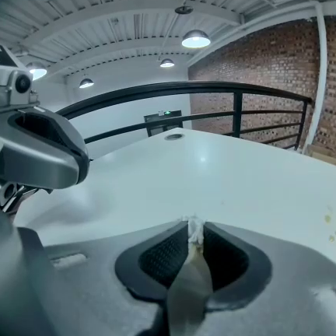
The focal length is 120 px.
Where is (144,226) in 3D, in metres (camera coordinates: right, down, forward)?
(-0.028, 0.066, 0.131)

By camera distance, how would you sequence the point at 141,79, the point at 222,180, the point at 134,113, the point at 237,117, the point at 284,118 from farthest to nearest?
1. the point at 134,113
2. the point at 141,79
3. the point at 284,118
4. the point at 237,117
5. the point at 222,180

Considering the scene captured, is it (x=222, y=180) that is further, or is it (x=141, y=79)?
(x=141, y=79)

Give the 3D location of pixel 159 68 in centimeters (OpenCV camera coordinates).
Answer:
(-58.8, -413.9, 414.1)

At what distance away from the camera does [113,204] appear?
0.17m

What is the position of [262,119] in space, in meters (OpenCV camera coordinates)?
(1.926, -1.043, 1.844)

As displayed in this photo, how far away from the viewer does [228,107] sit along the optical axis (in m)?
2.79

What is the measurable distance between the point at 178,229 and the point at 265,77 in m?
2.83

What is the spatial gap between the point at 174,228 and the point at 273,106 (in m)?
2.66

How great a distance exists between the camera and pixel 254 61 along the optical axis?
4.779 ft

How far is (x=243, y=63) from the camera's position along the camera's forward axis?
68.68 inches

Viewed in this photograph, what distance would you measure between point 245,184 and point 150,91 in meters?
0.69

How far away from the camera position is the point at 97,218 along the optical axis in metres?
0.15

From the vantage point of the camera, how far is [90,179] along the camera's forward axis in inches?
10.04

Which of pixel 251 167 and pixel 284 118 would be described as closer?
pixel 251 167

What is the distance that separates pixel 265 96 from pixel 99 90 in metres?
5.66

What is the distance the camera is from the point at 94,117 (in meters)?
4.60

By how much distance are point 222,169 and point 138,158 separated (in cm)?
19.8

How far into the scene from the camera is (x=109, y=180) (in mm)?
231

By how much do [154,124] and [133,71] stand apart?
5.09 metres

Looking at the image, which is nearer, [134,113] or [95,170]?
[95,170]

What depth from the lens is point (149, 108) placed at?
5058mm

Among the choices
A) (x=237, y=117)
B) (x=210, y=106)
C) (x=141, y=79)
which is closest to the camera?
(x=237, y=117)
